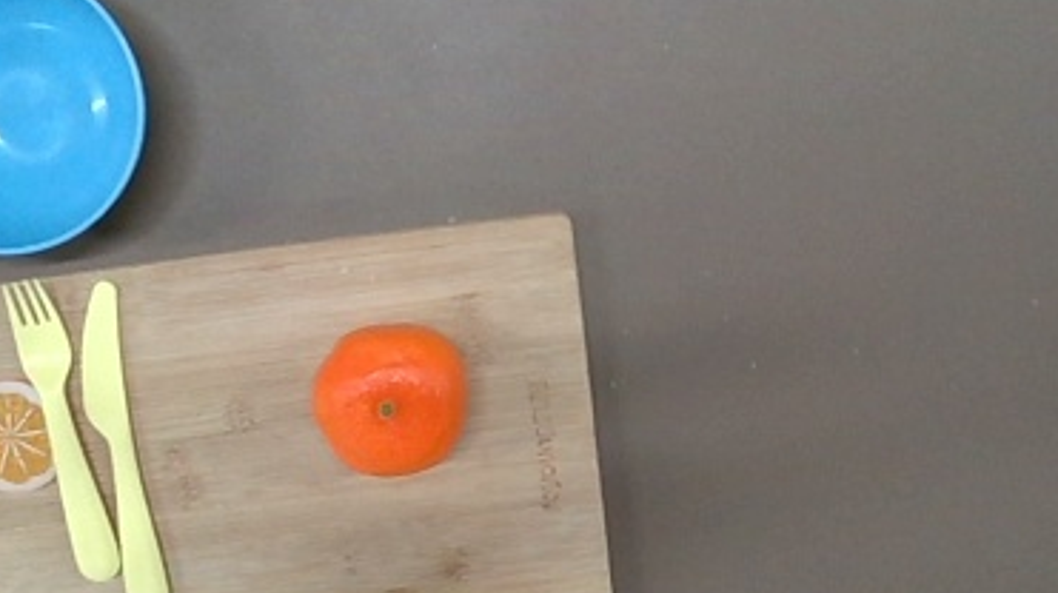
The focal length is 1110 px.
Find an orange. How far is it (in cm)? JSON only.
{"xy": [392, 383], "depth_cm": 50.3}
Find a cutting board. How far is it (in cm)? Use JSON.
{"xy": [329, 577], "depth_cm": 57.7}
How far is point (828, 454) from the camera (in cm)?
58.9
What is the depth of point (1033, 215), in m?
0.576
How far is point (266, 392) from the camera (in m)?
0.562
